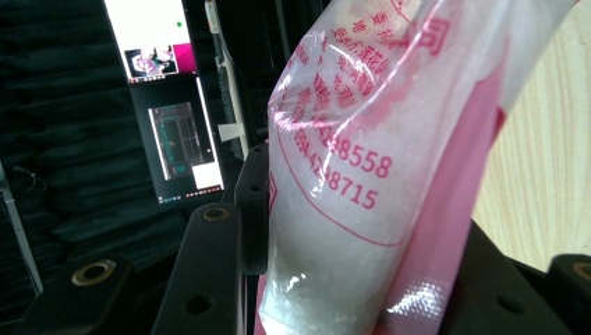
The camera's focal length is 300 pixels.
I need to know which is nearer the camera, the lit monitor near column 173, row 84 or the bag near column 363, row 183.
Answer:
bag
How far into the scene is the spot at column 220, row 24, counting from the camera (meters)? Leave out the unit.
Answer:
1.09
How far apart are the lit monitor near column 173, row 84 and the bag near column 363, row 183 in real space, point to point (meters)? Leave out the unit.
Answer:
1.97
does the spot at column 138, row 99 sit closer to the lens than the spot at column 347, row 257 does
True or false?
Answer:
false
